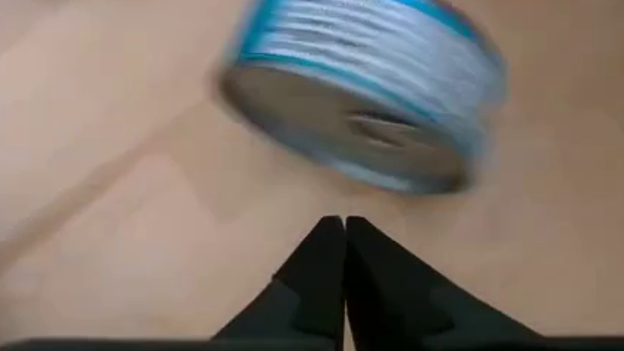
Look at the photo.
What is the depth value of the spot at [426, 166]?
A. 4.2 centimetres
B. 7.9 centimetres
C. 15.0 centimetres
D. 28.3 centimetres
C

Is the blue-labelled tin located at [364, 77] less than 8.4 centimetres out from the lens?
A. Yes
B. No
B

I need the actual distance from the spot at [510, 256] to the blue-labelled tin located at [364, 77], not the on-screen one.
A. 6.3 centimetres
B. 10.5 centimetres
B

